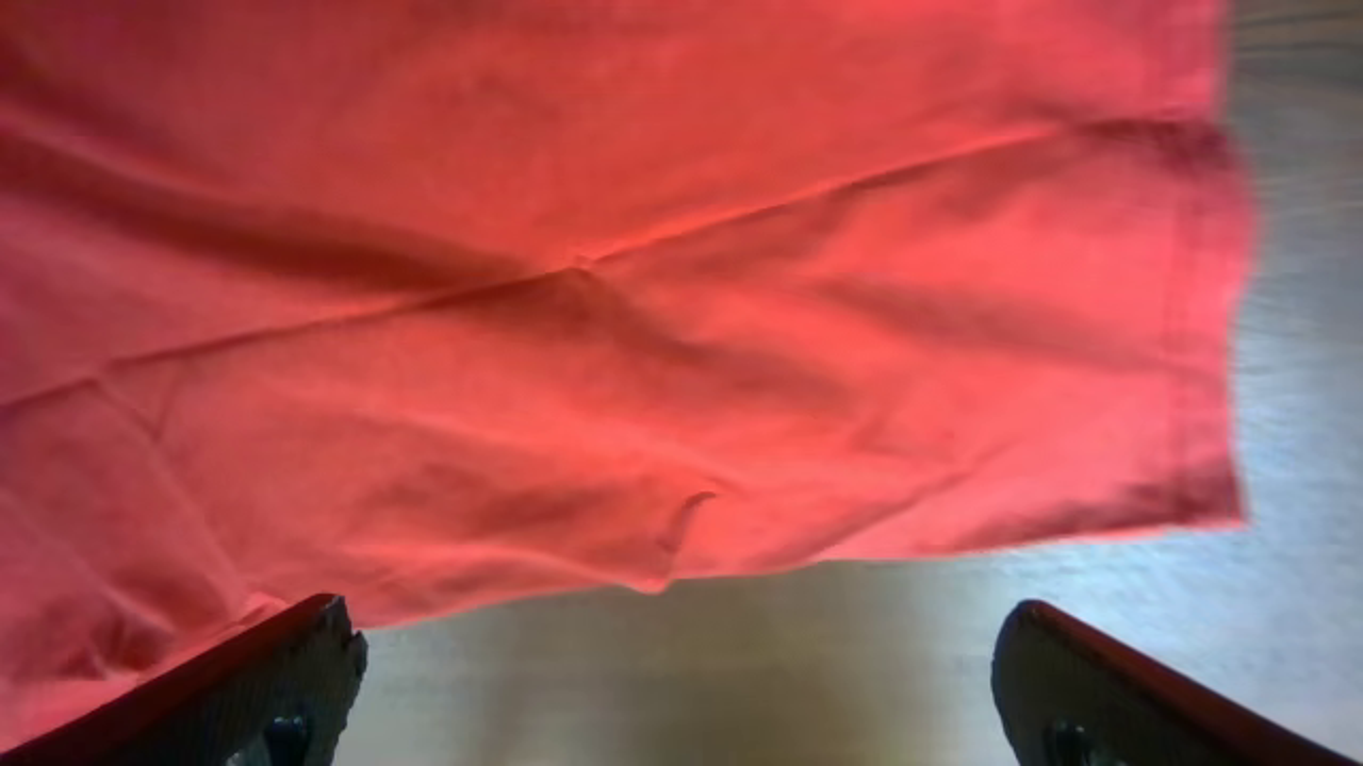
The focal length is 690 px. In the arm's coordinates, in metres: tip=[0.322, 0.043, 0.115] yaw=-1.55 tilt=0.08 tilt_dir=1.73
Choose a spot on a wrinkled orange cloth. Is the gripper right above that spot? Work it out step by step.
Wrinkled orange cloth: at (546, 296)
Going straight down, the gripper lands at: (709, 315)
Offset right in the picture ≈ -0.051 m
Offset up in the picture ≈ 0.005 m
Picture right, in the arm's axes = (cos(yaw), sin(yaw)) = (cos(-1.55), sin(-1.55)) = (0.021, -1.000)
Picture up, in the arm's axes = (-sin(yaw), cos(yaw)) = (1.000, 0.021)
Move = offset right × picture right + offset up × picture up = -0.051 × (0.021, -1.000) + 0.005 × (1.000, 0.021) = (0.004, 0.051) m
Target = tip + move = (0.322, 0.043) + (0.004, 0.051) = (0.326, 0.094) m
Distance to move = √(0.004² + 0.051²) = 0.051 m
Lined up (within 0.02 m)? 0.051 ≥ 0.02, so no
